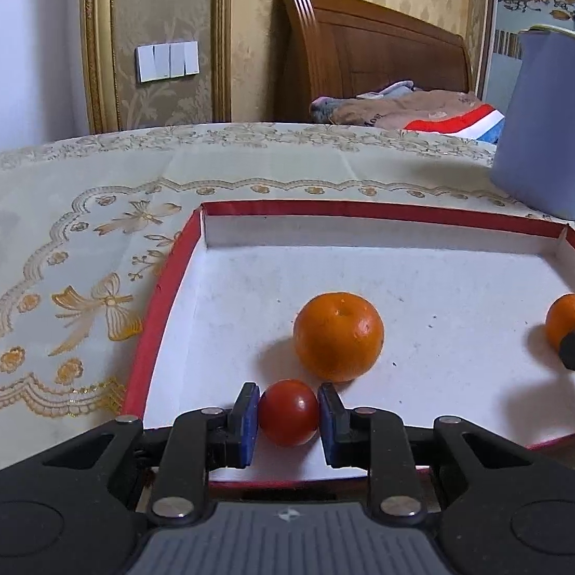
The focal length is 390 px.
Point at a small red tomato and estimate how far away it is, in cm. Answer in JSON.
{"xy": [290, 412], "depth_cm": 13.4}
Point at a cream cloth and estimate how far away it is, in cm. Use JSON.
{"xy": [32, 245], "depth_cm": 27.9}
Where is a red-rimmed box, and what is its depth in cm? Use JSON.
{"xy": [167, 312], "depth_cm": 19.0}
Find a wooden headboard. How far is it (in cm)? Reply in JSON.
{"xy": [370, 53], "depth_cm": 126.0}
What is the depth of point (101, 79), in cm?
67.1
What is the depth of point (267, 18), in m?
0.97
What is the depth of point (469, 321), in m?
0.23
